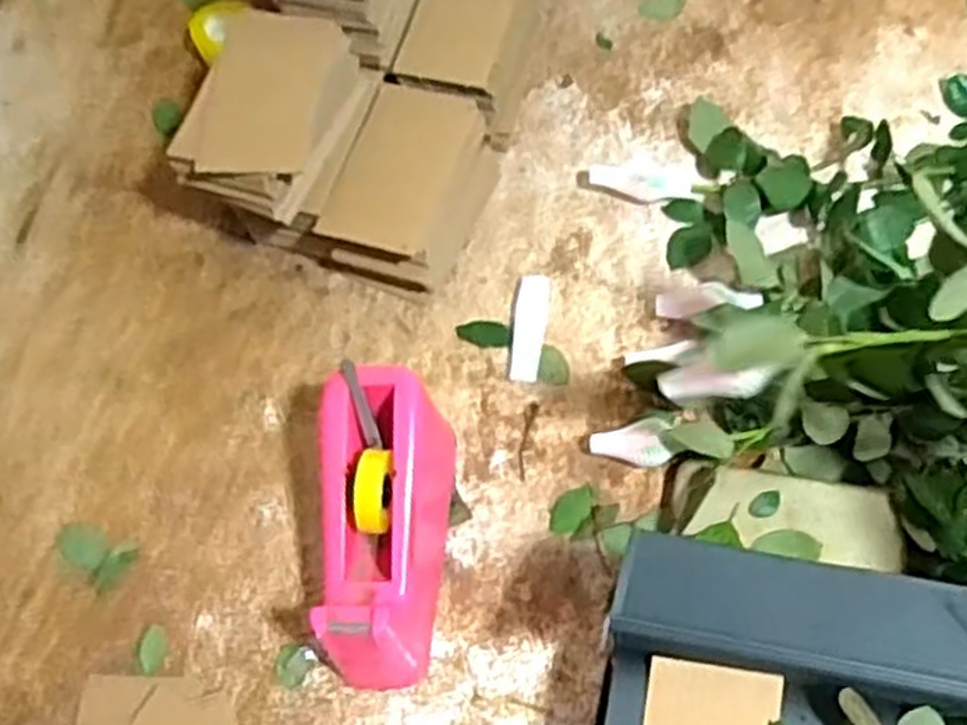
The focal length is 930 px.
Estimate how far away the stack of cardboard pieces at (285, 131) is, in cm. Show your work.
Edges: (318, 18), (228, 206)
True size ~ 16.1 cm
Size in pixels = sqrt((318 - 228)**2 + (206 - 18)**2) = 208 px
Distance = focal length * true size / size in pixels = 930 * 16.1 / 208 = 72.0 cm
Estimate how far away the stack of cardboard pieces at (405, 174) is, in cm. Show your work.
Edges: (458, 93), (369, 274)
True size ~ 16.2 cm
Size in pixels = sqrt((458 - 369)**2 + (274 - 93)**2) = 202 px
Distance = focal length * true size / size in pixels = 930 * 16.2 / 202 = 74.6 cm
